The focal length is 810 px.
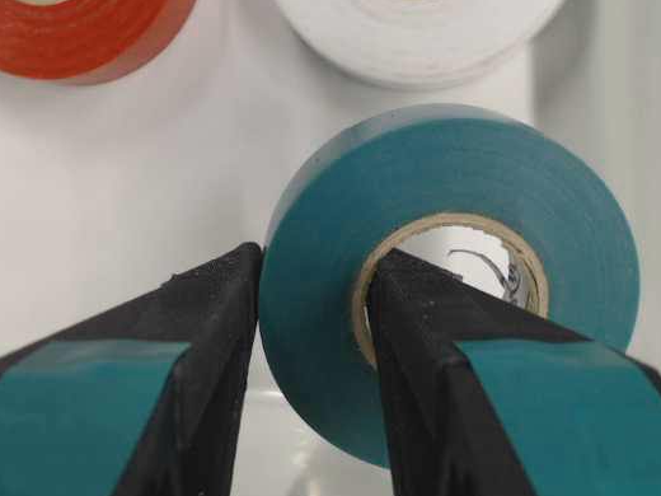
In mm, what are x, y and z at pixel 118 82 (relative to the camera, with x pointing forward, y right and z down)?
(217, -58, -45)

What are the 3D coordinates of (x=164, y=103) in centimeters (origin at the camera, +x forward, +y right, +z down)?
(21.7, -4.5, -3.9)

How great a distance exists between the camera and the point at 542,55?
0.673 ft

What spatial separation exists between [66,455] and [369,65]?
0.13 metres

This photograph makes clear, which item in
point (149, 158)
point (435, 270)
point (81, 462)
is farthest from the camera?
point (149, 158)

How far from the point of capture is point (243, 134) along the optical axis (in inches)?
8.47

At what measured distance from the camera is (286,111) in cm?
21.3

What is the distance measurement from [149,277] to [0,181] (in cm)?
5.1

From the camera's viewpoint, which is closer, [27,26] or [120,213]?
[27,26]

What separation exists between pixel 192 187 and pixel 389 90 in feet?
0.19

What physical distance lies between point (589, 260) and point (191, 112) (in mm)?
120

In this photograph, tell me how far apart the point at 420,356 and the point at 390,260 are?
0.04 metres

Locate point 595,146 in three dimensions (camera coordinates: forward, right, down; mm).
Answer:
(205, 66, -25)

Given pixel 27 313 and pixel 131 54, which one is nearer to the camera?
pixel 131 54

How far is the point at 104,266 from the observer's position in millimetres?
223

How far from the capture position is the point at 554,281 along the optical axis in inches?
5.38

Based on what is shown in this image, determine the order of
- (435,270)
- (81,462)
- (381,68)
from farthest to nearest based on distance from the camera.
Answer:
(381,68), (435,270), (81,462)

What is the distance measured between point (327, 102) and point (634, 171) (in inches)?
3.08

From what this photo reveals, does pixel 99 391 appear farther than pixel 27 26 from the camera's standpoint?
No

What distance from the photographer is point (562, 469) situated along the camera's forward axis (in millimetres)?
81

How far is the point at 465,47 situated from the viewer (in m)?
0.19

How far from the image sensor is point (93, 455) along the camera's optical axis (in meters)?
0.09

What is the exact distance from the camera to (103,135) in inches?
8.64
